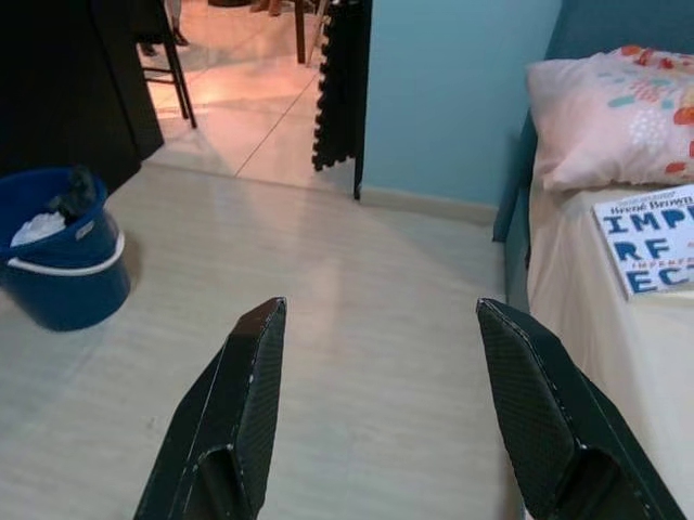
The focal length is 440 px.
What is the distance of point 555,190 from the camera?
27.49 inches

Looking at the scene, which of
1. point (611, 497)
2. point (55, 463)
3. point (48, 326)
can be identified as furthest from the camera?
point (48, 326)

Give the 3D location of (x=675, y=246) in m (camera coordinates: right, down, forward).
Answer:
(0.415, -0.011, 0.559)

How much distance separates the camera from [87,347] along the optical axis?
0.98 m

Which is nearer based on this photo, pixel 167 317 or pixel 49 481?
pixel 49 481

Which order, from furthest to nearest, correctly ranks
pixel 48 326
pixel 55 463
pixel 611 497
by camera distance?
1. pixel 48 326
2. pixel 55 463
3. pixel 611 497

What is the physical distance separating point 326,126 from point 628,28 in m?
0.82

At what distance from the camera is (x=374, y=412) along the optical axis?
89.1 centimetres

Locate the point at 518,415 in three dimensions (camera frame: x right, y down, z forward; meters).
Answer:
(0.033, 0.031, 0.085)

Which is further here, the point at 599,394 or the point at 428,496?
the point at 428,496

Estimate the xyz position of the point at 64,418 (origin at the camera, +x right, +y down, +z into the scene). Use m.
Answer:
(-0.557, 0.321, 0.864)

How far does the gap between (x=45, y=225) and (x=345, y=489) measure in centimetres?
86.3

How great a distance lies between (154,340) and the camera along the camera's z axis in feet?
3.28

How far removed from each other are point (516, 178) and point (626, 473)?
1.15 metres

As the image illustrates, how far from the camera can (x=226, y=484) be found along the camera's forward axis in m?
0.07

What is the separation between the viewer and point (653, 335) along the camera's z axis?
0.48 meters

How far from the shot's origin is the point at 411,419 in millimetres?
882

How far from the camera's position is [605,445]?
66 mm

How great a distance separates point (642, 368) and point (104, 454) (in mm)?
880

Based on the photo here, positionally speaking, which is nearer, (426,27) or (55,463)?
(55,463)

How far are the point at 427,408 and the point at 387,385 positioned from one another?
0.09 meters

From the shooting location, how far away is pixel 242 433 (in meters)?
0.07

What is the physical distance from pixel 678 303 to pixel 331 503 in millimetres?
619
